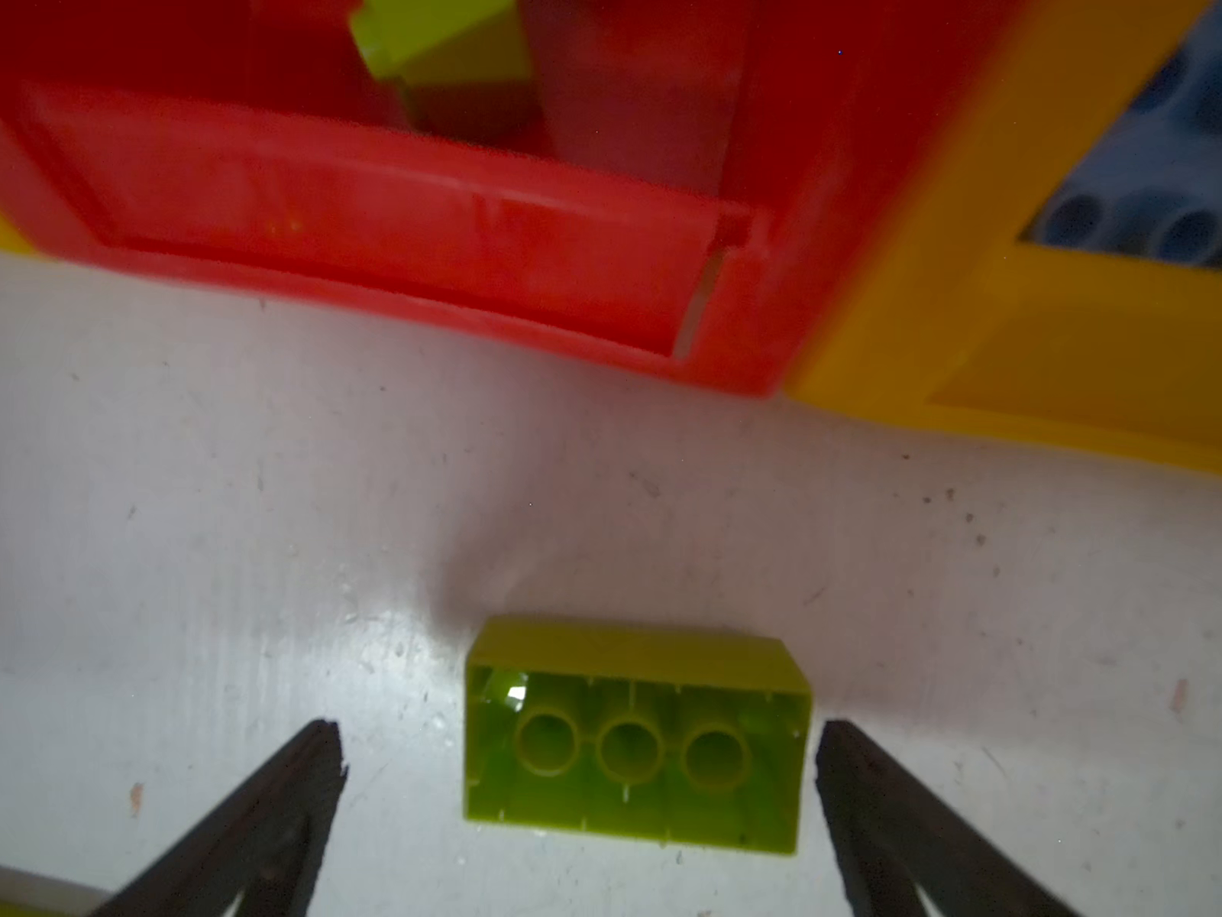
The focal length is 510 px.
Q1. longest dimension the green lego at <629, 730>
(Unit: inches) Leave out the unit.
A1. 2.6

